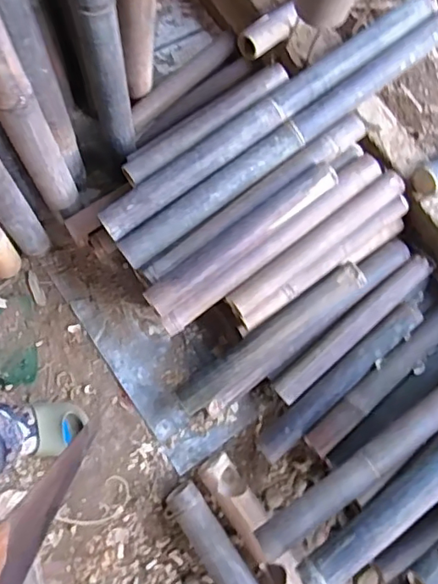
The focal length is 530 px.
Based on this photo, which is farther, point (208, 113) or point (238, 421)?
point (238, 421)

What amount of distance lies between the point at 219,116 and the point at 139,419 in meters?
0.715

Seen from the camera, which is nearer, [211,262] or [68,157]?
[211,262]

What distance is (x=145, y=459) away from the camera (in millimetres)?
1265

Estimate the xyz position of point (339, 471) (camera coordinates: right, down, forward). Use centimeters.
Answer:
(22.8, 33.2, 108.0)

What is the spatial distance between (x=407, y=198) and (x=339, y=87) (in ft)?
0.994

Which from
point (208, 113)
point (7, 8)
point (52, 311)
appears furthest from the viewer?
point (52, 311)

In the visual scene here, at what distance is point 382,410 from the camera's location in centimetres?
124.2

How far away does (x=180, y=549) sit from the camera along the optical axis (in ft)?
4.156

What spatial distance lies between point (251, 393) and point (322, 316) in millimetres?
256

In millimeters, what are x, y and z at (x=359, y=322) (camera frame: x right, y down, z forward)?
(325, 65, 1266)

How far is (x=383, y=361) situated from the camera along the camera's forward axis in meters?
1.256

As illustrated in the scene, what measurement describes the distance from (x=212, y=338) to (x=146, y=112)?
584 millimetres

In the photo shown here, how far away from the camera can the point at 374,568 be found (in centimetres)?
127.1

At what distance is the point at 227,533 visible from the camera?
1286mm

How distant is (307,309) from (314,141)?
0.375 m

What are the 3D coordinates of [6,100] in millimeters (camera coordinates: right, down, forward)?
(-360, -323, 861)

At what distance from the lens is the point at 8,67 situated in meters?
0.806

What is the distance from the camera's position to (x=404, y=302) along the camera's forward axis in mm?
1284

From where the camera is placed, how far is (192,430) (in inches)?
50.75

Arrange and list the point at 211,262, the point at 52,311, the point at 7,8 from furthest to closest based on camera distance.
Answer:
the point at 52,311 > the point at 211,262 > the point at 7,8

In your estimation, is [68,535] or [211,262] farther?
[68,535]

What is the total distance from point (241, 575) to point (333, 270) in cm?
66.1
